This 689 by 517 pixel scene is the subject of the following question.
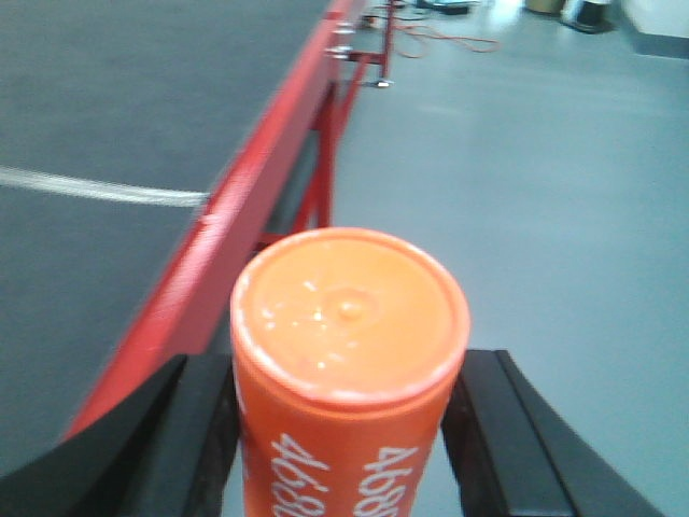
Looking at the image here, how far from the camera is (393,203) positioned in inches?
75.49

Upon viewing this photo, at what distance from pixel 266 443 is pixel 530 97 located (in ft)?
8.84

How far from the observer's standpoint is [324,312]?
0.10 m

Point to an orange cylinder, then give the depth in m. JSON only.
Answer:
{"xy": [350, 367], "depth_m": 0.091}

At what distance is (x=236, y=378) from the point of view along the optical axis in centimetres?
10.4

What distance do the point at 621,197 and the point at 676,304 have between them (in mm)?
503

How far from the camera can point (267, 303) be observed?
10.2cm

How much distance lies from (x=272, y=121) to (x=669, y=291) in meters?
1.48

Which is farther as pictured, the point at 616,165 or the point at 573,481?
the point at 616,165

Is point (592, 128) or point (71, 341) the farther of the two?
point (592, 128)

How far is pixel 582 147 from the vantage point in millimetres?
2219

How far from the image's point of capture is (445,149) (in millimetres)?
2192

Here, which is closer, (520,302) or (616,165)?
(520,302)

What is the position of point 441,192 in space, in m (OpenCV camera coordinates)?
(0.412, -0.162, 1.979)

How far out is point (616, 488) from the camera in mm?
77

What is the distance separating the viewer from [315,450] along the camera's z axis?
0.309ft

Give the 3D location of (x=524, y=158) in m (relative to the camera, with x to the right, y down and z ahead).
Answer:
(0.779, -0.310, 2.149)

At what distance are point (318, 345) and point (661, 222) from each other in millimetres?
2135
